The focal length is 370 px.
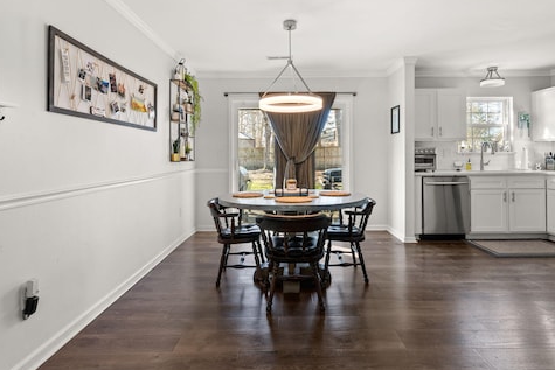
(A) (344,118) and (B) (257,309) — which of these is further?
(A) (344,118)

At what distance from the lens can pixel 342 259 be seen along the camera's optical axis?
4.17 metres

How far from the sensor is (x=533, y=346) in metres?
2.28

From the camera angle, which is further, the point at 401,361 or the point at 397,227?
the point at 397,227

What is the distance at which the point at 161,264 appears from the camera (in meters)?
4.09

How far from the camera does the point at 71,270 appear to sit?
2.47 metres

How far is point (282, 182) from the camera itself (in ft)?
19.2

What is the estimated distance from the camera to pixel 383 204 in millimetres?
5807

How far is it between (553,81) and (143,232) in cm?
618

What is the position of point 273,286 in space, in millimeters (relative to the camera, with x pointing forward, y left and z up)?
(2875, 25, -780)

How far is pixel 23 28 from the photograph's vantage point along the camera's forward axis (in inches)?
79.1

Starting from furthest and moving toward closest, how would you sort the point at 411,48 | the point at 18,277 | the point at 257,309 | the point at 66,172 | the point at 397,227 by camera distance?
the point at 397,227
the point at 411,48
the point at 257,309
the point at 66,172
the point at 18,277

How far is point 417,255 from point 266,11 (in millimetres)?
3179

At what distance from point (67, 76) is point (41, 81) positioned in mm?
244

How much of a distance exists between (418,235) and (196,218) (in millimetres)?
3335

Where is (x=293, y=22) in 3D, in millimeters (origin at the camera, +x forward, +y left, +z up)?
(3557, -161, 1573)

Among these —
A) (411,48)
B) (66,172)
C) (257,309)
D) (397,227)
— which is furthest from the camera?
(397,227)

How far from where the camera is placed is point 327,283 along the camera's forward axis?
11.2 ft

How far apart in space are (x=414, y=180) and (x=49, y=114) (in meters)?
4.35

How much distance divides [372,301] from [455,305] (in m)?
0.64

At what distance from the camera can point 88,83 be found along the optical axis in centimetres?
264

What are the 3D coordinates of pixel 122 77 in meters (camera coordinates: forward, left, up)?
(3.18, 1.33, 0.92)

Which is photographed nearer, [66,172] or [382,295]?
[66,172]
